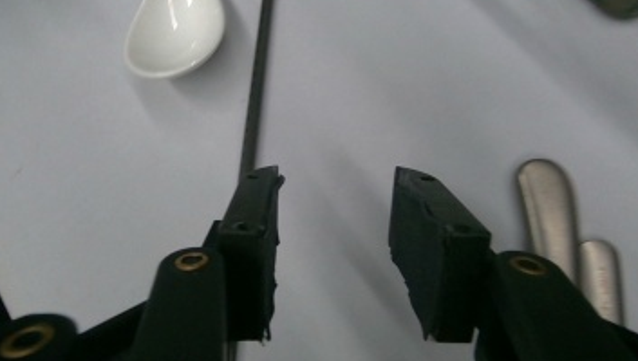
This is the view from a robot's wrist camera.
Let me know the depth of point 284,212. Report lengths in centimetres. 15.3 cm
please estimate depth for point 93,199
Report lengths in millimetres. 162 mm
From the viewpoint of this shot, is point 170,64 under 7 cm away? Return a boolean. False
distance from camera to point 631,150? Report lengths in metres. 0.145 m
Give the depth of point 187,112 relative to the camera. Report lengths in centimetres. 16.5 cm
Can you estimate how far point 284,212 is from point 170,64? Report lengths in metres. 0.072 m
